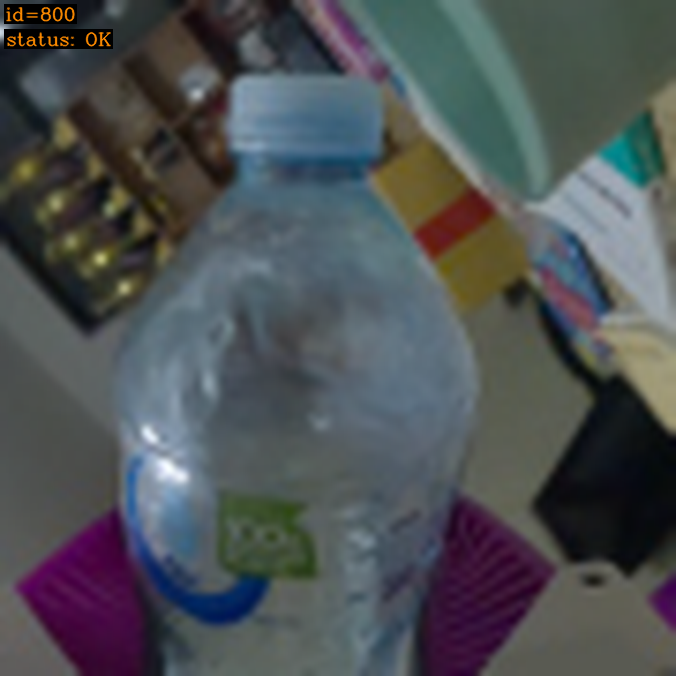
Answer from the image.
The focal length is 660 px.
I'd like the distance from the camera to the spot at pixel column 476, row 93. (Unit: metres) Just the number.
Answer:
0.13
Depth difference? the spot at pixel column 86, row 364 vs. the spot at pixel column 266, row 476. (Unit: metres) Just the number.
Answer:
3.65
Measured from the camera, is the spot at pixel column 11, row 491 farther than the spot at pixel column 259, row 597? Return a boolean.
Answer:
True
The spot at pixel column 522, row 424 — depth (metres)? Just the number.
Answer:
2.36
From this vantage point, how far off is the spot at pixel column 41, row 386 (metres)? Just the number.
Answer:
3.57
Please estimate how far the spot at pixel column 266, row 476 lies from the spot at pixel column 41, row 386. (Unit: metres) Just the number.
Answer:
3.89
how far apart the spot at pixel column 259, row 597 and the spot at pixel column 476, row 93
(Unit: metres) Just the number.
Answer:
0.11
